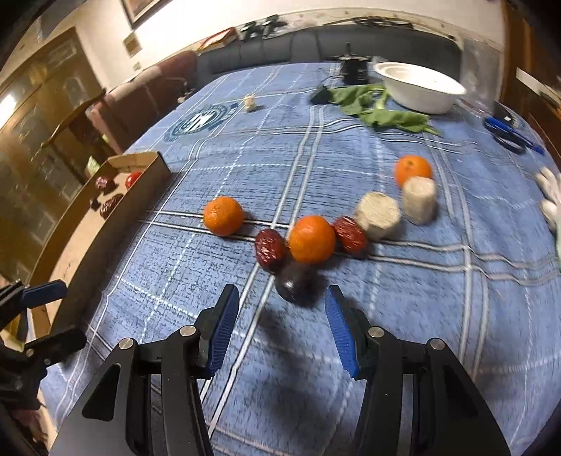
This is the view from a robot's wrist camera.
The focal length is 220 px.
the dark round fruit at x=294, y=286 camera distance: 12.0cm.
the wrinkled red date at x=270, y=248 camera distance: 13.9cm.
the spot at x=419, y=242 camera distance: 13.1cm.
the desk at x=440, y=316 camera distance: 9.9cm.
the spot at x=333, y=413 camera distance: 8.3cm.
